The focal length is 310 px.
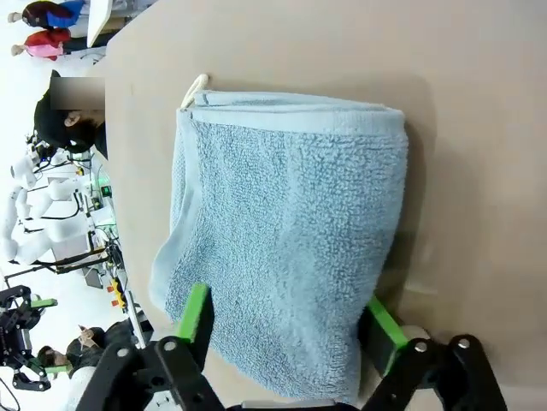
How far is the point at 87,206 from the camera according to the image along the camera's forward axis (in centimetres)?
199.5

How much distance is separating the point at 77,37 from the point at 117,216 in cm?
380.5

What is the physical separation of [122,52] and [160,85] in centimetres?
20.0

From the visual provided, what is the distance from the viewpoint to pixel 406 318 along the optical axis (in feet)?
0.40

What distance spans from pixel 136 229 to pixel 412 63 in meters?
0.51

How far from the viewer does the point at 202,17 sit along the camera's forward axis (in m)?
0.20

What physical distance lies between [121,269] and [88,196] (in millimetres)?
731

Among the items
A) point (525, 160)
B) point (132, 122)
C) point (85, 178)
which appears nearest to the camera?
point (525, 160)

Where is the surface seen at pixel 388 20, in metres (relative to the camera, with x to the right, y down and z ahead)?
(0.043, -0.072, 0.098)

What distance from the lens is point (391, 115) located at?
3.57 inches

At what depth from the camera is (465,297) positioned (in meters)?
0.10

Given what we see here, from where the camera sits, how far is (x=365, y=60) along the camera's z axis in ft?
0.37

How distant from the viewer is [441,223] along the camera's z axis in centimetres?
10.3

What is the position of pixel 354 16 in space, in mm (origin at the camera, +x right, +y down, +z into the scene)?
(33, -80, 109)

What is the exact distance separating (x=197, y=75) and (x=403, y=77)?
0.554 feet

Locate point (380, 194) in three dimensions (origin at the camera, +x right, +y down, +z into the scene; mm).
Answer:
(35, -5, 99)

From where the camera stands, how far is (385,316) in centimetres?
10.9

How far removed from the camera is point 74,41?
292.2 cm

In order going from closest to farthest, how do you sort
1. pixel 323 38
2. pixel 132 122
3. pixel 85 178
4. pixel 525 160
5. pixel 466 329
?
pixel 525 160, pixel 466 329, pixel 323 38, pixel 132 122, pixel 85 178

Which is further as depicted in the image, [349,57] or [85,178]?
[85,178]

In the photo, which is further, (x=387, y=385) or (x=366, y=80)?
(x=366, y=80)

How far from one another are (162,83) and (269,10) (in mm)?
175

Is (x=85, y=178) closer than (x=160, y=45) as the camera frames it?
No
